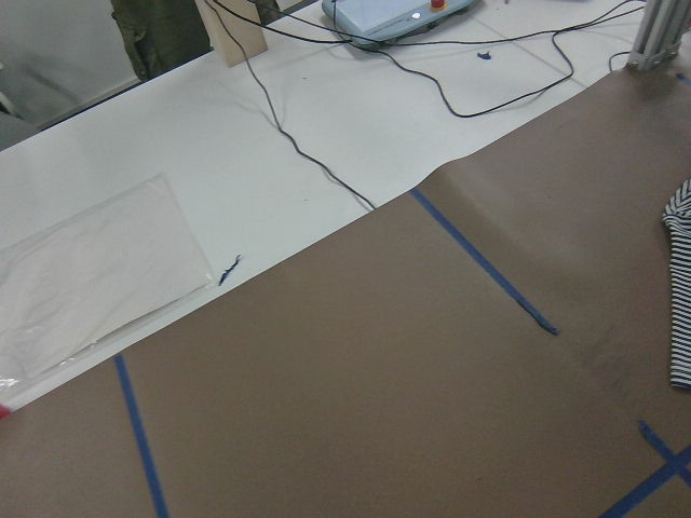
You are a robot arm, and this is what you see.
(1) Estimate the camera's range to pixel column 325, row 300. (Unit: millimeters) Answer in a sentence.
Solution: The depth is 567 mm.
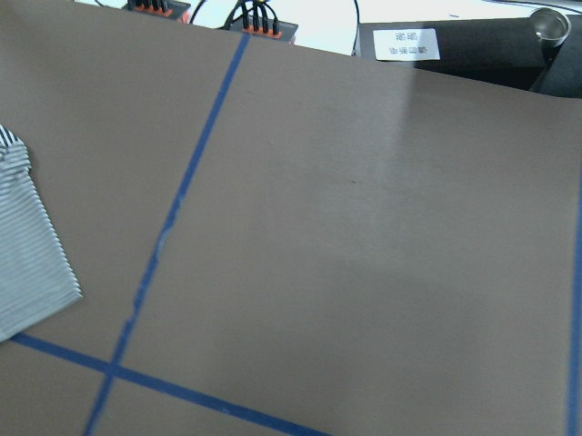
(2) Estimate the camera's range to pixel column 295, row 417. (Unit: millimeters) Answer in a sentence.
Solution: The depth is 370 mm.
